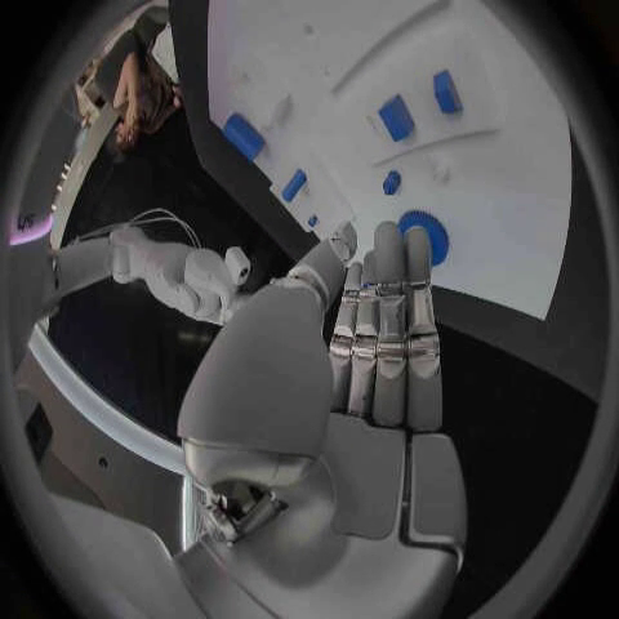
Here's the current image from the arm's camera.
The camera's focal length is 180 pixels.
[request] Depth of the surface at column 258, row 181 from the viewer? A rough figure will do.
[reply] The surface at column 258, row 181 has a depth from the camera of 33 centimeters.
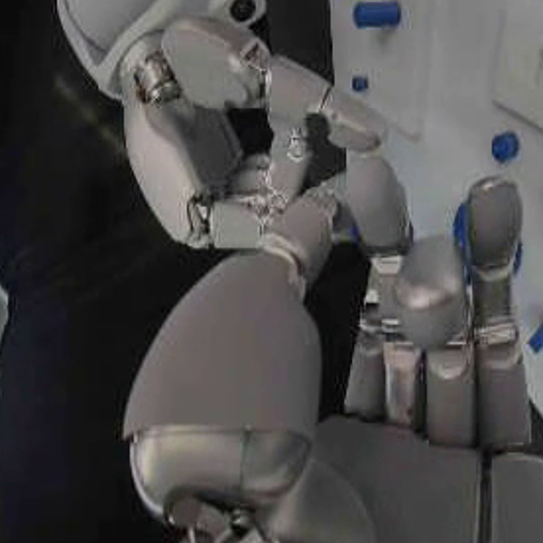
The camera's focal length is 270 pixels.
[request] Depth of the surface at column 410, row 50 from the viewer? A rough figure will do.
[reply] The surface at column 410, row 50 has a depth from the camera of 15 centimeters.
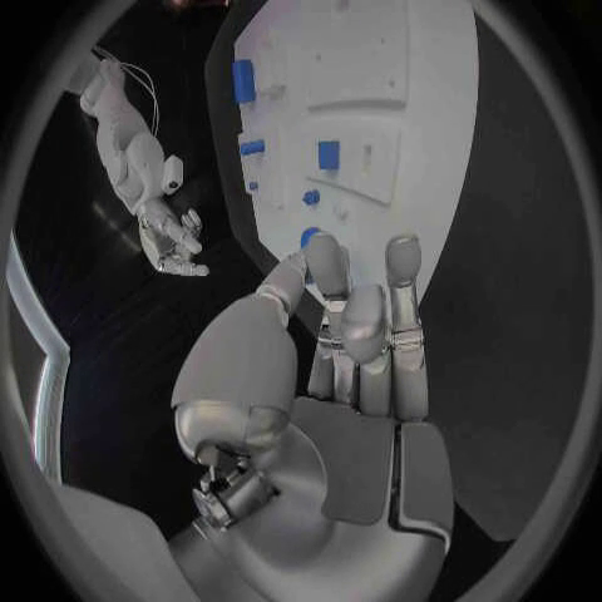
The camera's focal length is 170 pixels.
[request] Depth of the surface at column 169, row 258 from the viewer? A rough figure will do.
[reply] The surface at column 169, row 258 has a depth from the camera of 26 centimeters.
